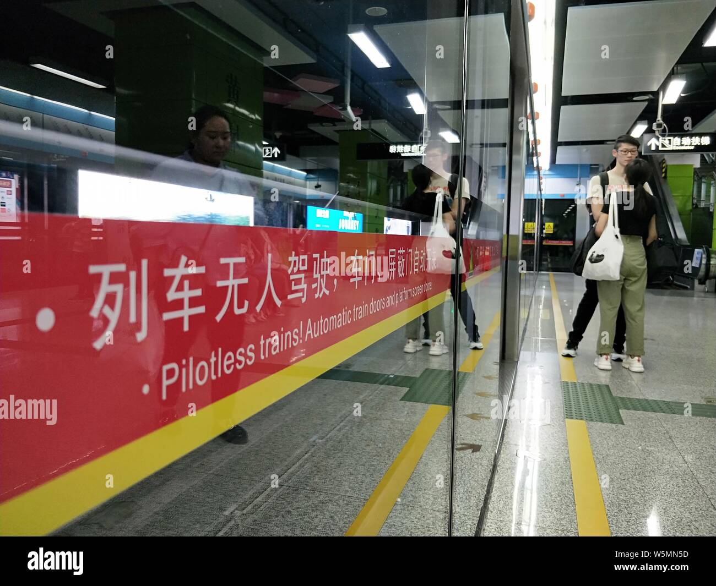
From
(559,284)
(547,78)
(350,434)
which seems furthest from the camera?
(559,284)

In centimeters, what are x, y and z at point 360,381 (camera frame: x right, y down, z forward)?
(1, 19, 110)

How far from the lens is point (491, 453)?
242cm

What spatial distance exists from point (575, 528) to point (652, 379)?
8.46 feet

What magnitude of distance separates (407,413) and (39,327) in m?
1.11

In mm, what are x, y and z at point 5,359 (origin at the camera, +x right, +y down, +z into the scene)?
(-265, 50, 393)

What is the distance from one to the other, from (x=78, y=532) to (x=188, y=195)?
34 centimetres

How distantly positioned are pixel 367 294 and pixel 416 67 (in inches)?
24.0

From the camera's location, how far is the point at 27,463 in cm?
42

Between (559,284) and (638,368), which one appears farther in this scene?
(559,284)

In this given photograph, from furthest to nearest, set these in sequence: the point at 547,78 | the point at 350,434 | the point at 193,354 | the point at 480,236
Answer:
1. the point at 547,78
2. the point at 480,236
3. the point at 350,434
4. the point at 193,354

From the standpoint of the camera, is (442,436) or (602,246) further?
(602,246)

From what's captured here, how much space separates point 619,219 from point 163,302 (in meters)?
4.30

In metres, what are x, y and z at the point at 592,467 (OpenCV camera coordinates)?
(1.10, 0.82, 2.46)

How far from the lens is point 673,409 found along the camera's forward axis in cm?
331

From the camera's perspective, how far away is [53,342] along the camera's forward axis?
41 cm

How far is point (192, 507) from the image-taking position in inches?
25.2

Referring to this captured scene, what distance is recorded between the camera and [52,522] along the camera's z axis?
453 mm

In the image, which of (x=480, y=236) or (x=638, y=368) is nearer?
(x=480, y=236)

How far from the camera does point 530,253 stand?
8.61 m

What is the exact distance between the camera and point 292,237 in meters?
0.75

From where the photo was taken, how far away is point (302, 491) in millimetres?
915

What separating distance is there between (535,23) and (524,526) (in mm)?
4296
